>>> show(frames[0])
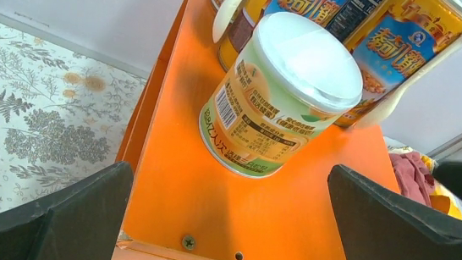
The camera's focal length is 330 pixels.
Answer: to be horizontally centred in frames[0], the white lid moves left.
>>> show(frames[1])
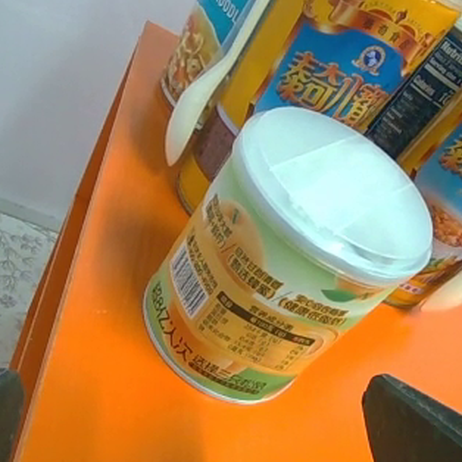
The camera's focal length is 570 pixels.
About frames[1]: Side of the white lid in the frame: right.
